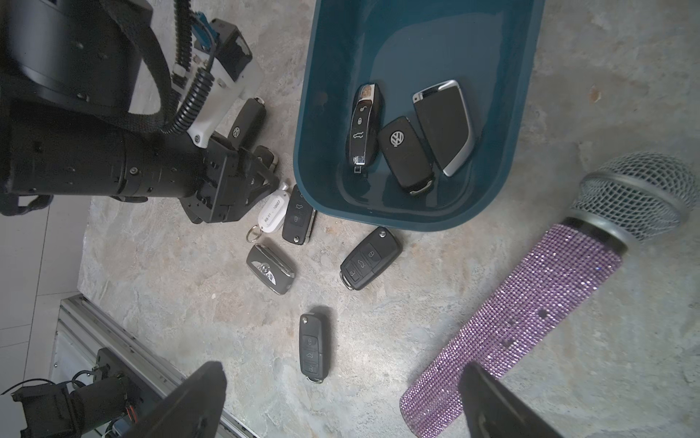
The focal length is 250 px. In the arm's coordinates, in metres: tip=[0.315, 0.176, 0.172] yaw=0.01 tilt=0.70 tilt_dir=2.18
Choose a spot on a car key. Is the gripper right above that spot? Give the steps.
Car key: pixel (377, 250)
Going straight down, the gripper lands at: (412, 301)
Offset right in the image ≈ -0.029 m
Offset up in the image ≈ 0.045 m
Image right, in the arm's axes = (cos(yaw), sin(yaw)) = (cos(0.01), sin(0.01)) = (1.000, 0.010)
Image up, in the arm's axes = (-sin(yaw), cos(yaw)) = (-0.010, 1.000)
Move = offset right · image right + offset up · image up = -0.029 · (1.000, 0.010) + 0.045 · (-0.010, 1.000) = (-0.029, 0.045) m
Goal = tip + move = (0.315, 0.176) + (-0.029, 0.045) = (0.286, 0.221) m
Length of the move = √((-0.029)² + 0.045²) = 0.054 m
Lined up (within 0.02 m)? 0.054 ≥ 0.02, so no
